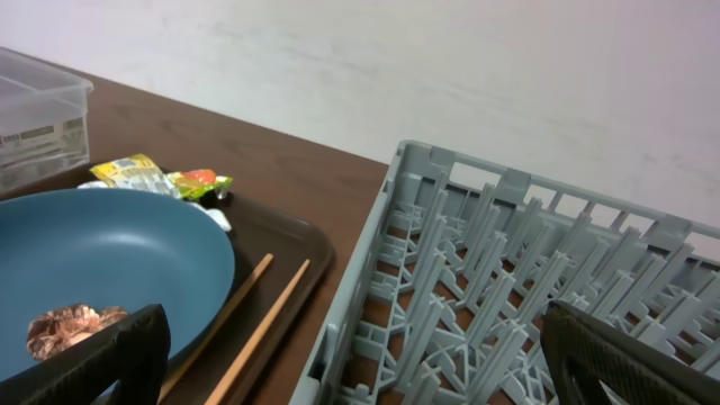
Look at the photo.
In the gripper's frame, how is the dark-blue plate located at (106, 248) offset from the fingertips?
left by 218 mm; down by 96 mm; forward by 195 mm

